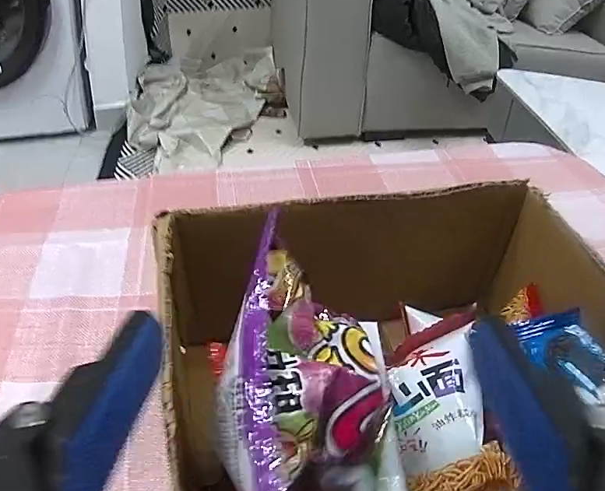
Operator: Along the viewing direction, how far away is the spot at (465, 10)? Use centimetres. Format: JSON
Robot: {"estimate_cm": 153.1}
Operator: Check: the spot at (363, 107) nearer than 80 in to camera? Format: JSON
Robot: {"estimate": true}
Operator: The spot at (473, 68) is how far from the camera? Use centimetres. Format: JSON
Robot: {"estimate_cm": 140.9}
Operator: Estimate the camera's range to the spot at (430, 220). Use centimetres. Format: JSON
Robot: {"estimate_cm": 29.6}
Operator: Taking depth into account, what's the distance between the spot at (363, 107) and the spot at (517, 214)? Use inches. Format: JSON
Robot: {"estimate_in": 50.2}
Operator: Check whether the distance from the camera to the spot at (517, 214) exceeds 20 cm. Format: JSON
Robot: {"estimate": true}
